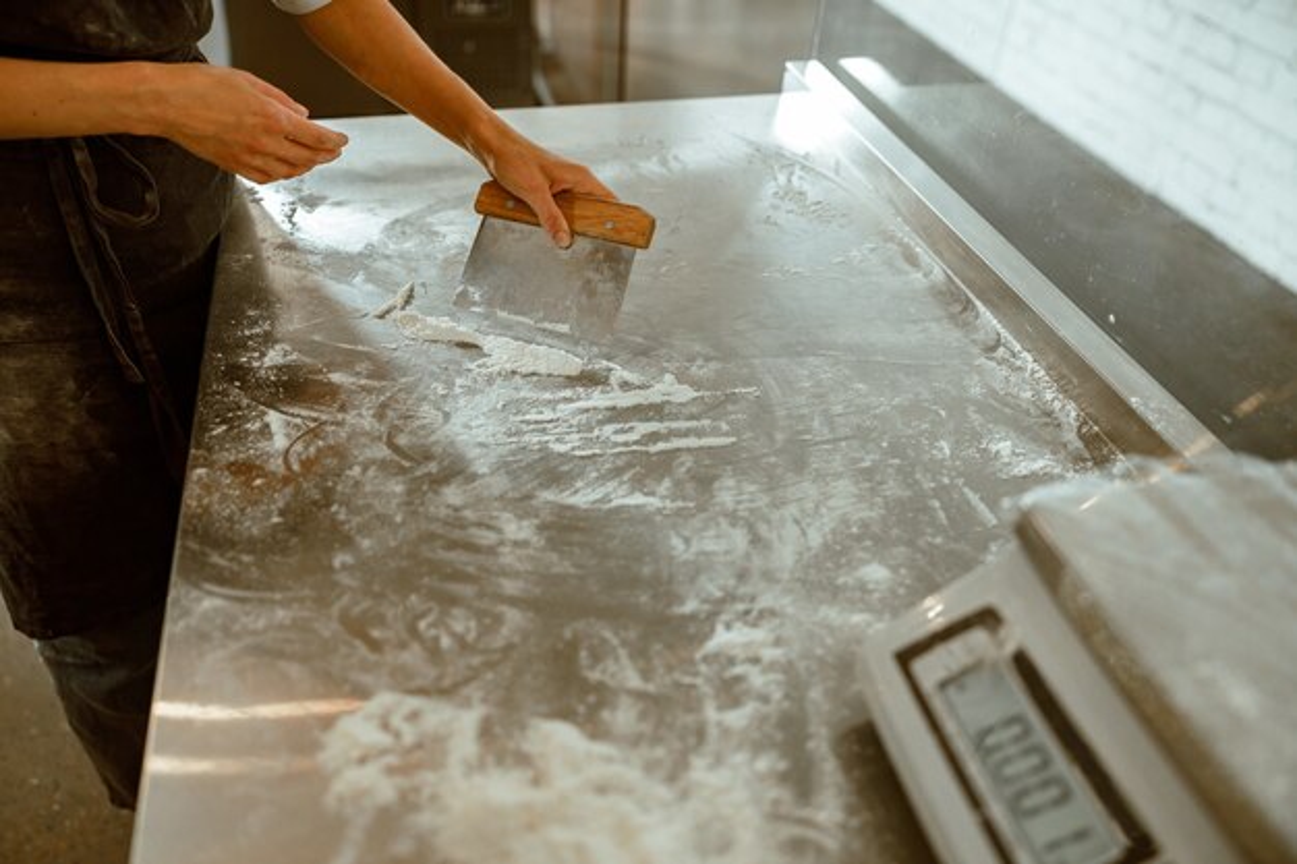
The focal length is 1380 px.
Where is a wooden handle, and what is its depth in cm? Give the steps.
Position in the image: (577, 214)
Edge pixels: (477, 197), (653, 226)
Size in the image = √((653 - 477)² + (226 - 197)²) = 178 px
Actual size ≈ 15.0 cm
Depth = focal length × actual size / size in the image = 1380 × 15.0 / 178 = 116.3 cm
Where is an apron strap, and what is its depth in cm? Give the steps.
Position in the image: (114, 280)
Edge pixels: (69, 139), (177, 479)
Size in the image = √((177 - 69)² + (479 - 139)²) = 357 px
Actual size ≈ 28.0 cm
Depth = focal length × actual size / size in the image = 1380 × 28.0 / 357 = 108.2 cm
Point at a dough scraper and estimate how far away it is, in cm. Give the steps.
Position in the image: (550, 268)
Edge pixels: (465, 264), (647, 247)
Size in the image = √((647 - 465)² + (264 - 247)²) = 183 px
Actual size ≈ 15.5 cm
Depth = focal length × actual size / size in the image = 1380 × 15.5 / 183 = 116.9 cm
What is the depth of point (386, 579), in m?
0.916
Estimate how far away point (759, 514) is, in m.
0.985
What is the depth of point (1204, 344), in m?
1.097
